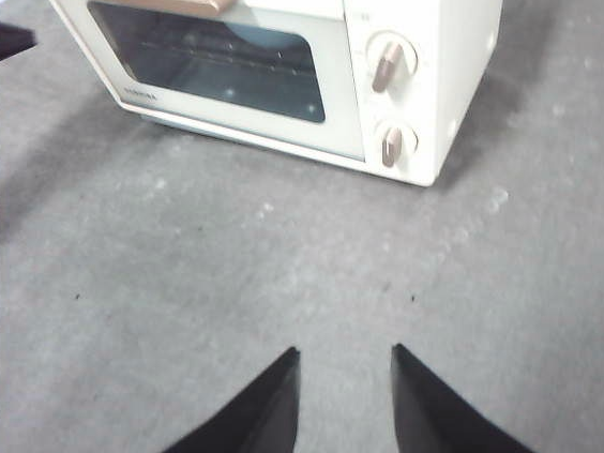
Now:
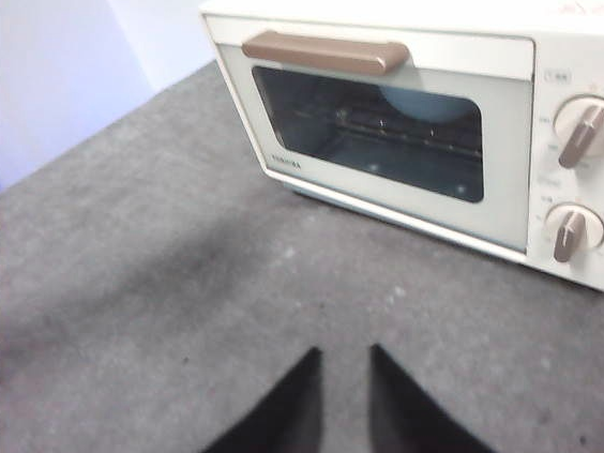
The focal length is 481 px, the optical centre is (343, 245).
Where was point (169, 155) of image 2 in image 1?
[9, 94]
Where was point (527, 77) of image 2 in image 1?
[340, 17]
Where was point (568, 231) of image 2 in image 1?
[388, 143]
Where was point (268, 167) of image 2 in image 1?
[122, 100]
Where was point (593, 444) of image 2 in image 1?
[420, 300]
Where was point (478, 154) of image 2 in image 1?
[316, 80]
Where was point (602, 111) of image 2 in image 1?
[398, 46]
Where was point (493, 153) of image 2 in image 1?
[326, 80]
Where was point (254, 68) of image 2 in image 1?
[89, 2]
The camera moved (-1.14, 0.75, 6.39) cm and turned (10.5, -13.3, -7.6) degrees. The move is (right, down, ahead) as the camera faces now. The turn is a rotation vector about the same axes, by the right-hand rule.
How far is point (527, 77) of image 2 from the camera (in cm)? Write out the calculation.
Match in image 1: (340, 17)
Lens distortion: small
With the camera's turn undone = (340, 17) rotated by (-10.5, 13.3, 7.6) degrees = (474, 121)
Disparity in x = 474 - 527 = -53 px
Pixels from centre = 474 - 343 = 131 px
Depth = (focal length * move right - pixels from centre * move ahead) / disparity = (481 * (-1.14) - 131 * 6.39) / (-53) = (-548.34 - 837.09) / (-53) = -1385.43 / (-53) = 26.1 cm
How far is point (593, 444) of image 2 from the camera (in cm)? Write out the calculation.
Match in image 1: (420, 300)
Lens distortion: small
With the camera's turn undone = (420, 300) rotated by (-10.5, 13.3, 7.6) degrees = (532, 418)
Disparity in x = 532 - 593 = -61 px
Pixels from centre = 532 - 343 = 189 px
Depth = (focal length * move right - pixels from centre * move ahead) / disparity = (481 * (-1.14) - 189 * 6.39) / (-61) = (-548.34 - 1207.71) / (-61) = -1756.05 / (-61) = 28.8 cm
